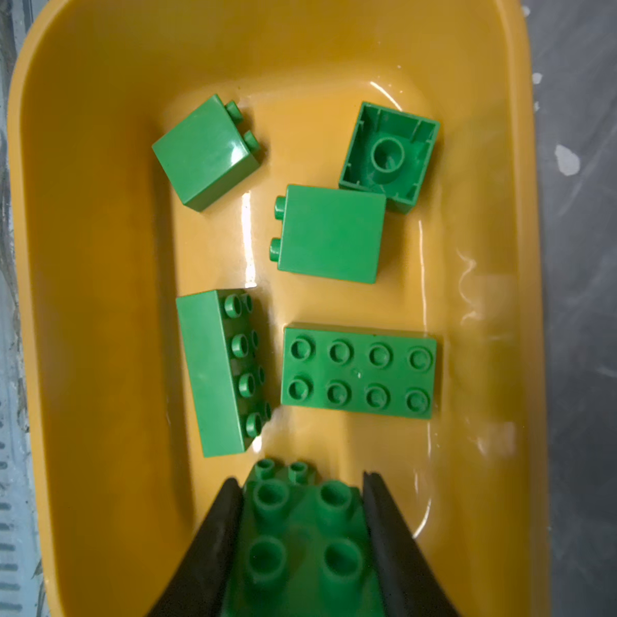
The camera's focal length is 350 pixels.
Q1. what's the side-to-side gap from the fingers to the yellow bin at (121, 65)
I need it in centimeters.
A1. Left 6.8 centimeters

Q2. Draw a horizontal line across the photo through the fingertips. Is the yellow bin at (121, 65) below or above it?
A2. Above

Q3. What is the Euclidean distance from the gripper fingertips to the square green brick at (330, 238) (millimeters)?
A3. 82 millimeters

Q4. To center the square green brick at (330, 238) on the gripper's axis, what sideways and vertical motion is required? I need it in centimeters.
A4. Right 1.5 centimeters, up 4.7 centimeters

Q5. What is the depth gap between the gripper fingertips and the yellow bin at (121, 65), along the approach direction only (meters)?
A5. 0.102 meters

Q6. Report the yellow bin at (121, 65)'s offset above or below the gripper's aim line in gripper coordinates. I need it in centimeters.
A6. Up 10.3 centimeters

